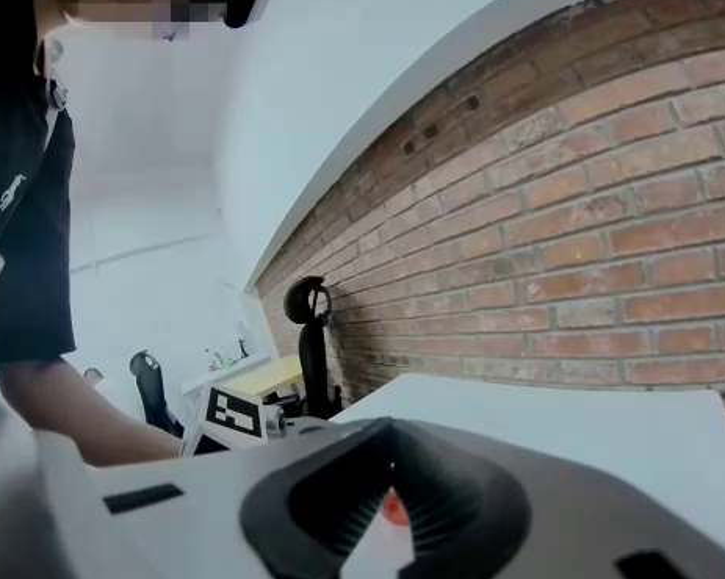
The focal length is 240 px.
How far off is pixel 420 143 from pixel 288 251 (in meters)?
0.995

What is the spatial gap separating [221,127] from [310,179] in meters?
1.852

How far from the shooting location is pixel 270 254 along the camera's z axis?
1368mm

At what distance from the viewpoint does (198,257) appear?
2148mm

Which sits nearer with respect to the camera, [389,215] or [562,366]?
[562,366]

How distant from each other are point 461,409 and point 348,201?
0.702 metres

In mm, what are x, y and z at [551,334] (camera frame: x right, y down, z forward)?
(353, 82, 351)

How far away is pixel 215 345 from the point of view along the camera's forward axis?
81.19 inches

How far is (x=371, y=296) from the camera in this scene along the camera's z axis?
795 millimetres

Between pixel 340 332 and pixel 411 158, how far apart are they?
750 millimetres

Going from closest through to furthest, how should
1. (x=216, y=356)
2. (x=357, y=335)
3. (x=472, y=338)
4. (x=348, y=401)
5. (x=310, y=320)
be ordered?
(x=472, y=338) < (x=310, y=320) < (x=357, y=335) < (x=348, y=401) < (x=216, y=356)

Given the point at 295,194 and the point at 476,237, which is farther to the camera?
the point at 295,194

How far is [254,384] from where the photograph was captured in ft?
4.065

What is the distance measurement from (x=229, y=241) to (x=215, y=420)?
2.400 metres

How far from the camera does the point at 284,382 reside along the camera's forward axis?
3.769 feet

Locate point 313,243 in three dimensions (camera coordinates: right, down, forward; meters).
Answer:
(-0.217, -0.204, 1.054)

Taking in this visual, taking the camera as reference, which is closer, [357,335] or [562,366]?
[562,366]

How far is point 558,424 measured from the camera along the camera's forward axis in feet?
0.880

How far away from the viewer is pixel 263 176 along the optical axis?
1.011 meters

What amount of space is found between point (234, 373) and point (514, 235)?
1998 millimetres

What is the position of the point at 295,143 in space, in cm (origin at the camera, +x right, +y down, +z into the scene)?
(-22.9, -47.0, 71.0)

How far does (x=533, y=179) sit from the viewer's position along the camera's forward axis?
0.330m

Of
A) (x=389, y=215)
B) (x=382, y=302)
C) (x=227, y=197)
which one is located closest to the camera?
(x=389, y=215)
